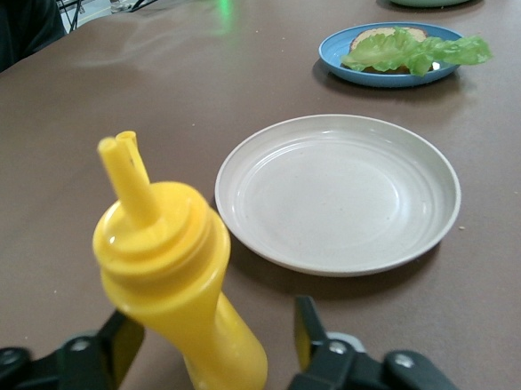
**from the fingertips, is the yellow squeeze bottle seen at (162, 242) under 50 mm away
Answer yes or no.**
No.

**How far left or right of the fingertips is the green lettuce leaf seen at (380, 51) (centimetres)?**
19.0 cm to the right.

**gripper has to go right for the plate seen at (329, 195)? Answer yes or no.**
Yes.

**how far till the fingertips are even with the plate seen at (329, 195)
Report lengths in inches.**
5.8 in.

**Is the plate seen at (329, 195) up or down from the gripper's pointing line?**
Up.

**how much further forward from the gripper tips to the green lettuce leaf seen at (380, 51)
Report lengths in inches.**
11.8 in.

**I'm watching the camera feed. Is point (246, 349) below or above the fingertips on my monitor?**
Below.

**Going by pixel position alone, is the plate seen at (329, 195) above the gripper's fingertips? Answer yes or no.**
Yes.

